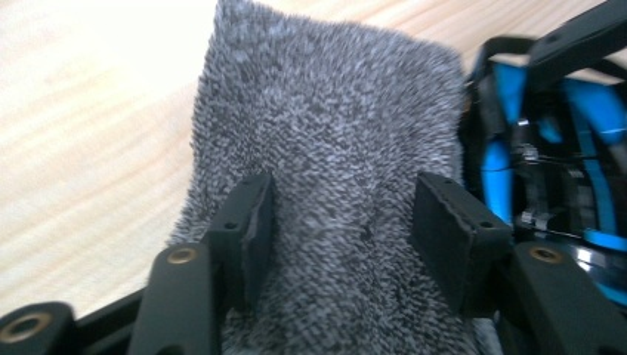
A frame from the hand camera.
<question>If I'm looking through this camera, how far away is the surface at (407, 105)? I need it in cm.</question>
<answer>10</answer>
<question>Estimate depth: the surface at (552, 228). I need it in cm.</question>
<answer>10</answer>
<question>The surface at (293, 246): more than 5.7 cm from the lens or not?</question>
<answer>yes</answer>
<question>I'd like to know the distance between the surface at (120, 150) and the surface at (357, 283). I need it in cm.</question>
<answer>11</answer>
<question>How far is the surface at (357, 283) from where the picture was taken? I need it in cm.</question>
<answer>9</answer>
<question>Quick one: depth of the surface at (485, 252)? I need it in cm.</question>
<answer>7</answer>
